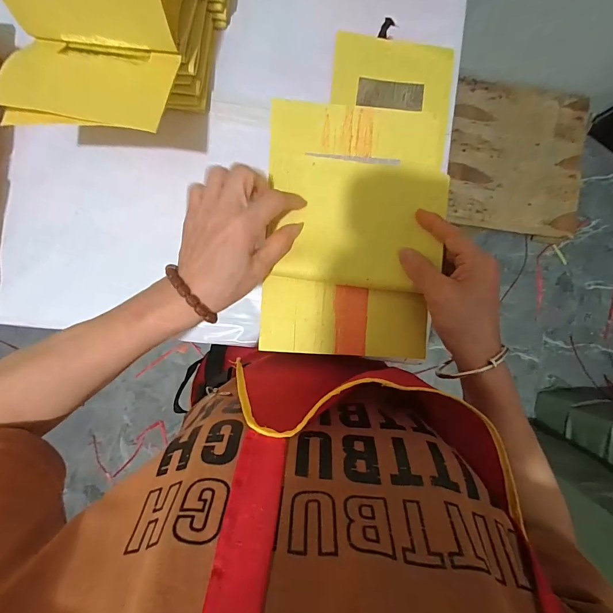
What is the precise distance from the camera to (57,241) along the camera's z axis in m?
0.454

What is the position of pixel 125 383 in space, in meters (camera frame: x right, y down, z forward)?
(-0.720, 0.307, 1.357)

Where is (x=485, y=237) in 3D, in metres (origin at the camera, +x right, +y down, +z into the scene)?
(0.763, -0.295, 1.455)

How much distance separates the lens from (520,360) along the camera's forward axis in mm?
1444

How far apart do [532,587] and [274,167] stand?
0.325m

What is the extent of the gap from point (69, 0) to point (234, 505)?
54.9 cm

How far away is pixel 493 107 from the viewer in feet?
4.157

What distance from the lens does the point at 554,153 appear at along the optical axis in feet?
4.170

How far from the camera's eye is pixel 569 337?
1.460 meters

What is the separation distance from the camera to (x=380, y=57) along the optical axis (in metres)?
0.457

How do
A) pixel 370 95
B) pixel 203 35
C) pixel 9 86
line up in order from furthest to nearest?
1. pixel 370 95
2. pixel 203 35
3. pixel 9 86

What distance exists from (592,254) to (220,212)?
1689 millimetres

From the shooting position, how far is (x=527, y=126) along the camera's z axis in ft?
4.057

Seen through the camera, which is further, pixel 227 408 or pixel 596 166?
pixel 596 166

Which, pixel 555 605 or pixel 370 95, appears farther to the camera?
pixel 370 95

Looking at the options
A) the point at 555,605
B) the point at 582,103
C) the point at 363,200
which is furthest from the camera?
the point at 582,103

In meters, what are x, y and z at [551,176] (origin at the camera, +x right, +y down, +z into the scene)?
(0.919, -0.486, 1.281)

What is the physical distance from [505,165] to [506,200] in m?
0.131

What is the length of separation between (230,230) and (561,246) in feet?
5.238

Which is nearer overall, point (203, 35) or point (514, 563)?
point (514, 563)

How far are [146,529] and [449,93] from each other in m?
0.563

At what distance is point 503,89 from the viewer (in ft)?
4.051

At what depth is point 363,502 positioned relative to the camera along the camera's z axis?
0.578 feet
